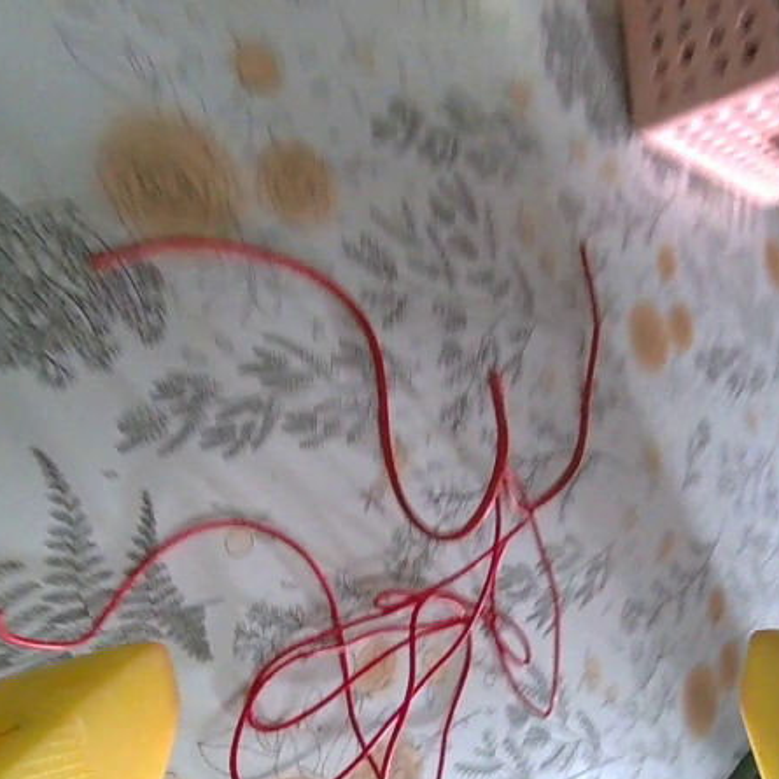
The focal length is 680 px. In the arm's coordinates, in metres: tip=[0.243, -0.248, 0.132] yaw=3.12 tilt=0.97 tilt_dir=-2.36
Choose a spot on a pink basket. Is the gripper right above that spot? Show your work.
Pink basket: at (729, 91)
Spot straight below the gripper: (138, 617)
Gap right in the picture: about 0.243 m
Gap up in the picture: about 0.236 m
Picture right, in the arm's axes = (cos(yaw), sin(yaw)) = (cos(3.12), sin(3.12)) = (-1.000, 0.022)
Picture up, in the arm's axes = (-sin(yaw), cos(yaw)) = (-0.022, -1.000)
Move = gap right * picture right + gap up * picture up = 0.243 * (-1.000, 0.022) + 0.236 * (-0.022, -1.000) = (-0.248, -0.231) m
Target = tip + move = (0.243, -0.248) + (-0.248, -0.231) = (-0.005, -0.479) m
Length of the move = sqrt((-0.248)^2 + (-0.231)^2) = 0.339 m
Lined up (within 0.02 m)? 0.339 >= 0.02, so no
